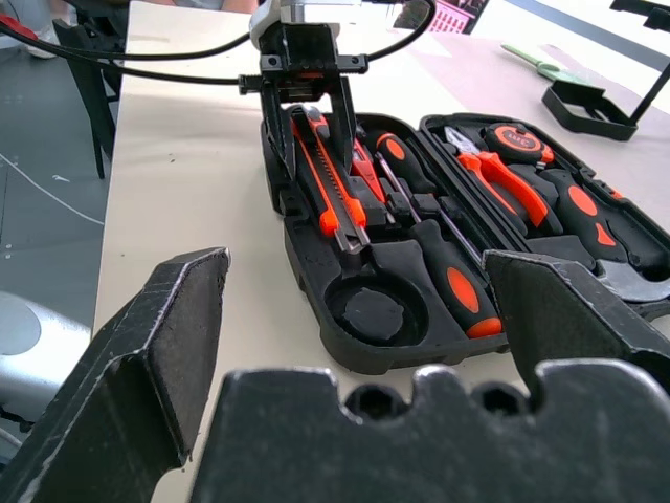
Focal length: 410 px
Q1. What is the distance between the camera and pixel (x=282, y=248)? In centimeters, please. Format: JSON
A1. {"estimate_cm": 27.6}

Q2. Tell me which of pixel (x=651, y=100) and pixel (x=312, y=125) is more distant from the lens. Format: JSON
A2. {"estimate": "pixel (x=651, y=100)"}

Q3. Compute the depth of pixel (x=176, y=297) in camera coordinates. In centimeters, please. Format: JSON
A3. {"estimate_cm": 6.8}

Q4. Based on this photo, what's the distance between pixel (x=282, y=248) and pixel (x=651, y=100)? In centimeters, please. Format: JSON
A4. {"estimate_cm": 52.4}

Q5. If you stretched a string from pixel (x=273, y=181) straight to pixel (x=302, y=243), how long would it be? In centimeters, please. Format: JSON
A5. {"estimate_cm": 5.7}

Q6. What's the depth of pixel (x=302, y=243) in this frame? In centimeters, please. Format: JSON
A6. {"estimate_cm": 24.7}

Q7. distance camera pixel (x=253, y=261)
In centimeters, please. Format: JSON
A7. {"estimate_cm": 26.3}

